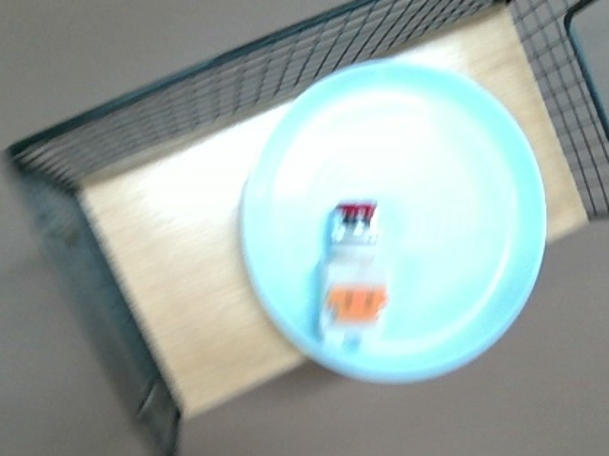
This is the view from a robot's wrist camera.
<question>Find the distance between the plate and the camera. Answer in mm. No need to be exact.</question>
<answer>Looks like 338 millimetres.</answer>
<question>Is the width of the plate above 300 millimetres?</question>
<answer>No.</answer>
